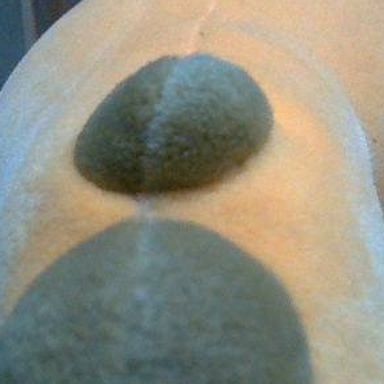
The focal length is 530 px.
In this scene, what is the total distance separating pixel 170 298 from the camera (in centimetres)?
7.0

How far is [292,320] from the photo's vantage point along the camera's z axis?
7.4 centimetres

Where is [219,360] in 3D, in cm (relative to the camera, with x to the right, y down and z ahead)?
(0.3, 2.1, 6.7)

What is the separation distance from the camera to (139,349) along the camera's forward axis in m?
0.07

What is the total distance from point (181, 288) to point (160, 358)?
0.40 inches

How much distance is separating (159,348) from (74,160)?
2.9 centimetres

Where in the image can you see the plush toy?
[232, 257]

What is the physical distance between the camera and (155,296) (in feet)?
0.23

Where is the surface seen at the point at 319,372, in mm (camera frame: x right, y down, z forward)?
(17, 25, 73)

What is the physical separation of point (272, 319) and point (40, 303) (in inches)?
1.31

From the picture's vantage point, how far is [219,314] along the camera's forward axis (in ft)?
0.23

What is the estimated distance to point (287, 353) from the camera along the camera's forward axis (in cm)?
7.1

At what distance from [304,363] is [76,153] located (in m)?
0.04

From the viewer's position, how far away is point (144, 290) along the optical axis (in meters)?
0.07

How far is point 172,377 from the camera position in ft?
0.21
